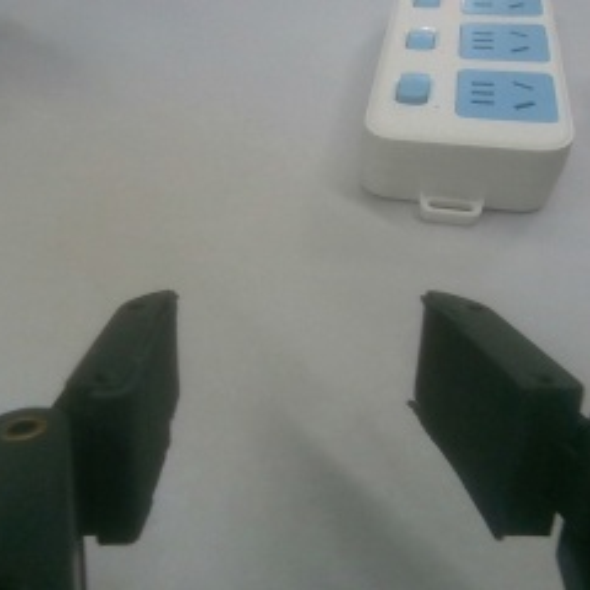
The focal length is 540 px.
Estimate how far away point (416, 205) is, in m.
0.20
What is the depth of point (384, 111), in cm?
19.4
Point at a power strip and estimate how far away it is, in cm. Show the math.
Position in the image: (470, 104)
Edges: (367, 111), (569, 111)
Size in pixels = 569 - 367 = 202 px
Physical size ~ 6.9 cm
Distance = focal length * physical size / size in pixels = 540 * 6.9 / 202 = 18.4 cm
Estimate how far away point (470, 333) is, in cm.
8.3
